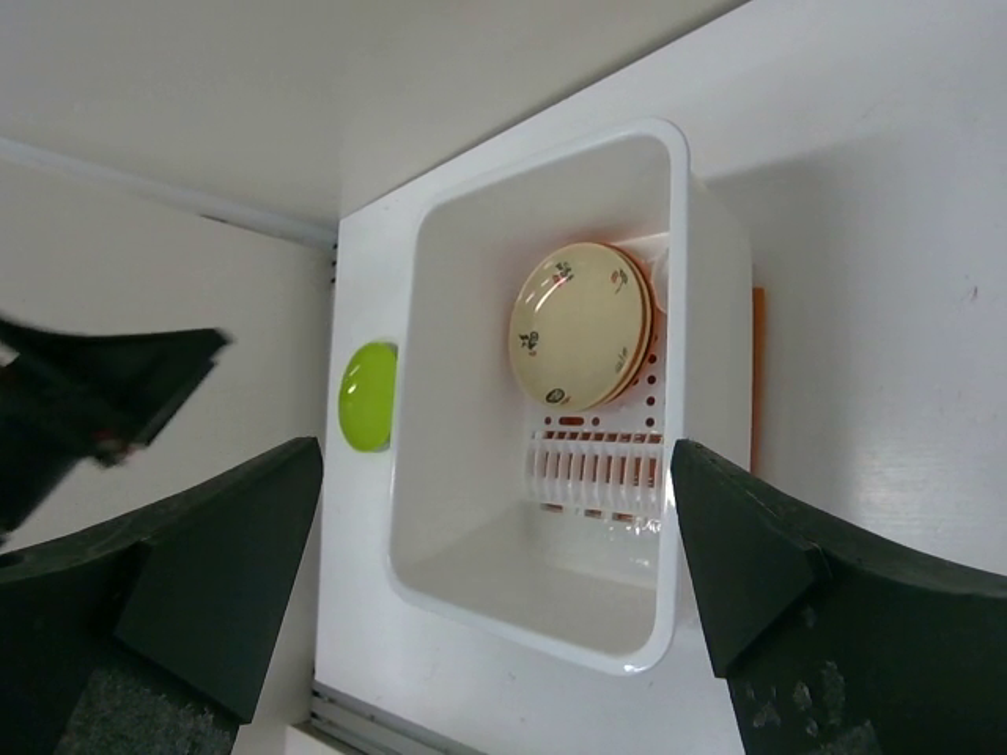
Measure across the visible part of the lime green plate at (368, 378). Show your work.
Real size: about 14.8 cm
Opposite edges: (362, 450), (370, 344)
Apparent size = sqrt((370 - 362)^2 + (450 - 344)^2) = 106 px
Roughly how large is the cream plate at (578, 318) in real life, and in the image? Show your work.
Real size: about 14.9 cm
Opposite edges: (546, 403), (610, 247)
Apparent size = sqrt((610 - 546)^2 + (403 - 247)^2) = 169 px
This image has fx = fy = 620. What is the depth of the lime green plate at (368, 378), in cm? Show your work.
Depth = focal length * real size / apparent size = 620 * 14.8 / 106 = 86.6 cm
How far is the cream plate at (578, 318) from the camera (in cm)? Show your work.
Depth = focal length * real size / apparent size = 620 * 14.9 / 169 = 54.7 cm
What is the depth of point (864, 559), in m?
0.076
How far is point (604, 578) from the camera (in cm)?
53.6
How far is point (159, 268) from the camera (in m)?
0.861
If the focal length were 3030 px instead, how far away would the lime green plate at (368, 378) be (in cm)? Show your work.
Depth = focal length * real size / apparent size = 3030 * 14.8 / 106 = 423.1 cm
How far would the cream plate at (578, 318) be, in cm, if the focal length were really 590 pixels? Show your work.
Depth = focal length * real size / apparent size = 590 * 14.9 / 169 = 52.0 cm
